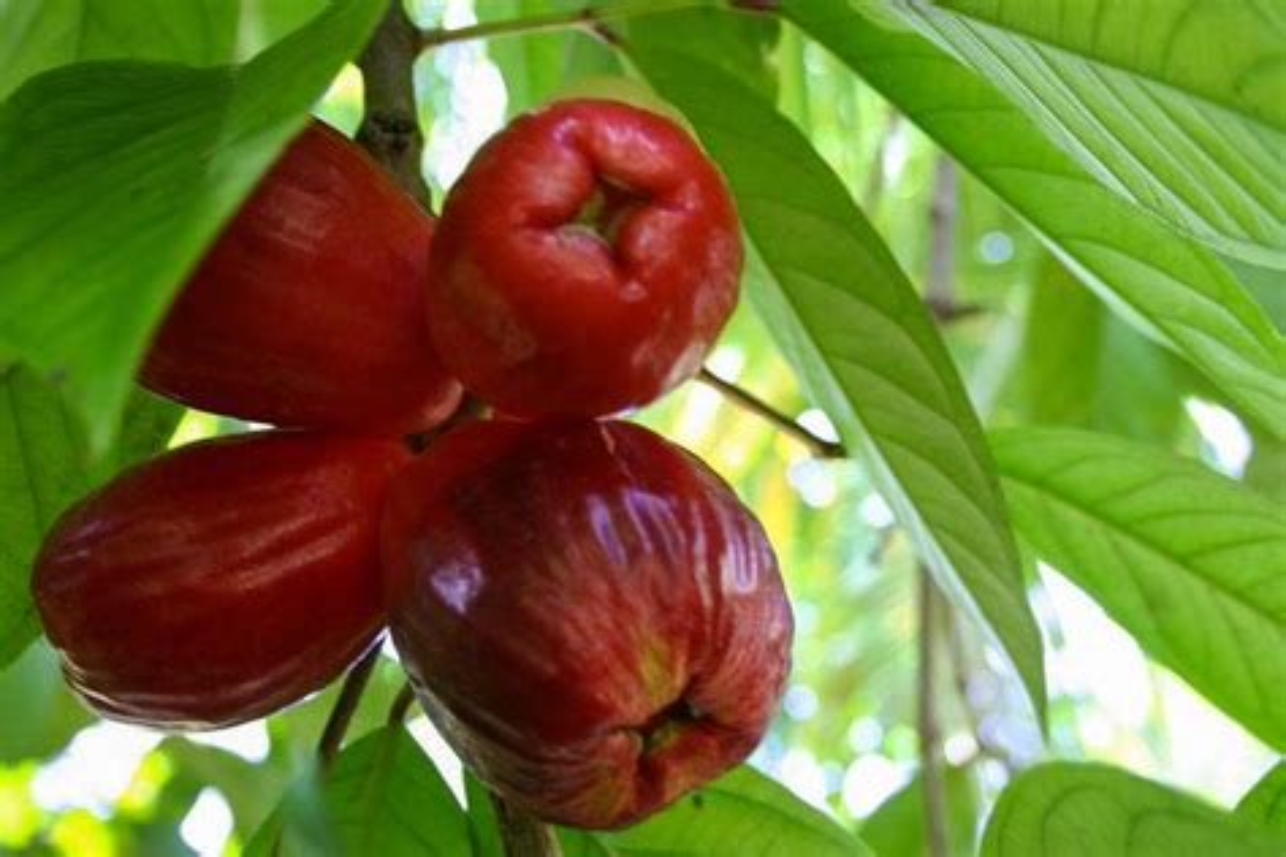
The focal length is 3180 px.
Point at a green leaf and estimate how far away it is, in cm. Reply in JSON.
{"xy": [861, 348], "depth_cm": 56.4}
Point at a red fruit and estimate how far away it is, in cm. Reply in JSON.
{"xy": [581, 614], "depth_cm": 45.7}
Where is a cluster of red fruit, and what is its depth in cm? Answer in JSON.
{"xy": [473, 524], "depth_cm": 46.8}
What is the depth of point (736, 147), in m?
0.572
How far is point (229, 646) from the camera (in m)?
0.487
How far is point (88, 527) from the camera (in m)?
0.495
